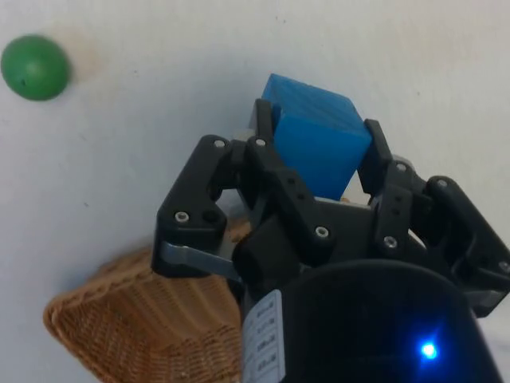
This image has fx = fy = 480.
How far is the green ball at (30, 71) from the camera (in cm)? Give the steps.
Real span ~ 4.2 cm
Edge pixels: (12, 90), (57, 45)
Span in the image = sqrt((57 - 12)**2 + (90 - 45)**2) = 64 px
Depth = focal length * real span / span in the image = 480 * 4.2 / 64 = 31.5 cm
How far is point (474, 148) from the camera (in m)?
0.441
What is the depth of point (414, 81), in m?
0.394
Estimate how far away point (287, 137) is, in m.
0.203
